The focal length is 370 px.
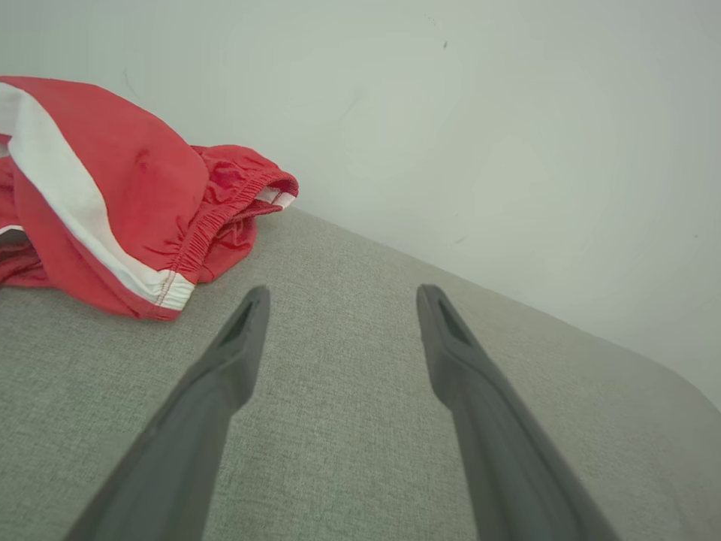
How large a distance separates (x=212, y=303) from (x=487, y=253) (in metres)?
0.557

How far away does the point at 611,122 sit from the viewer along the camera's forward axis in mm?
587

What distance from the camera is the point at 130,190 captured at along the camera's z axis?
225mm

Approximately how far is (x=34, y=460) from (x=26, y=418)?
0.022 meters

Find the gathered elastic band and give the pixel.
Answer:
(218, 219)

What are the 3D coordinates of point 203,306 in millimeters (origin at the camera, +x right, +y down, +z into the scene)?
(-111, 25, 251)

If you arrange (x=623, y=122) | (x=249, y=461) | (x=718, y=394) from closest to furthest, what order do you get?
(x=249, y=461), (x=623, y=122), (x=718, y=394)

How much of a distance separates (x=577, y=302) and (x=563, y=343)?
1.062 feet

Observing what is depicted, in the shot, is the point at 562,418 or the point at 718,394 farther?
the point at 718,394

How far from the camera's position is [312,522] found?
0.176 meters

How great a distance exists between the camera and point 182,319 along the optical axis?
23.4 centimetres

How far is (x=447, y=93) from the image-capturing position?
0.564m

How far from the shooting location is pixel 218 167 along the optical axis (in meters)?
0.324

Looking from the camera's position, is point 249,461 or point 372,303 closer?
point 249,461

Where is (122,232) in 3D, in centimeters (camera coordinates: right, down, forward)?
(-14.2, -2.3, 20.9)

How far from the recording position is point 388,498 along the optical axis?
7.91 inches

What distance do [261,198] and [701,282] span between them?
85.5 centimetres

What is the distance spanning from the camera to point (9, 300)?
192 mm

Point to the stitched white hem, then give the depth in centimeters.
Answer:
[165,288], 20.7 centimeters
